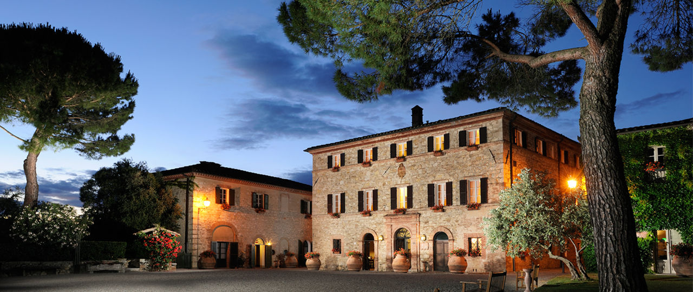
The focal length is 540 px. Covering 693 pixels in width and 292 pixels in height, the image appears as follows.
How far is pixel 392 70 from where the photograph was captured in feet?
38.2

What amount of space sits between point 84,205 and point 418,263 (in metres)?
17.2

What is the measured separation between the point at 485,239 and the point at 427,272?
3251 millimetres

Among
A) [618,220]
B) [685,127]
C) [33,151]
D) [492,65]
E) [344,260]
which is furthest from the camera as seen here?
[344,260]

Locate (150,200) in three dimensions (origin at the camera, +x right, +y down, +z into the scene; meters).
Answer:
(-10.62, 2.94, 29.42)

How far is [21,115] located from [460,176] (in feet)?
67.2

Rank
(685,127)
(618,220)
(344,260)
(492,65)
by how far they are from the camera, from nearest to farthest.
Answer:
(618,220) → (492,65) → (685,127) → (344,260)

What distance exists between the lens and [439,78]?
1341cm

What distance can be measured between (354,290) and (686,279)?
981cm

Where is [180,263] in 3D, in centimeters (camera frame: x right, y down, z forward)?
(-937, 663, 3062)

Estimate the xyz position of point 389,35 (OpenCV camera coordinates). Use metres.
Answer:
(0.84, -2.16, 10.69)

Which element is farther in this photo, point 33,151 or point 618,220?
point 33,151

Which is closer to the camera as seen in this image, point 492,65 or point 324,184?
point 492,65

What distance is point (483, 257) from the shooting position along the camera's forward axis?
998 inches

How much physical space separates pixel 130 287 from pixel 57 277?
699cm

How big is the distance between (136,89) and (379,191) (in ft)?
46.0

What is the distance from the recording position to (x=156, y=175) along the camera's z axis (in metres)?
31.4

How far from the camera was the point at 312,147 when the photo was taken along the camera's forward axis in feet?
111

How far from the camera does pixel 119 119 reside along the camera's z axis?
27.9m

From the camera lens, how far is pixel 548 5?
383 inches

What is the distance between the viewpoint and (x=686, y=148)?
1900cm

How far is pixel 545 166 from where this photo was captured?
29.1m
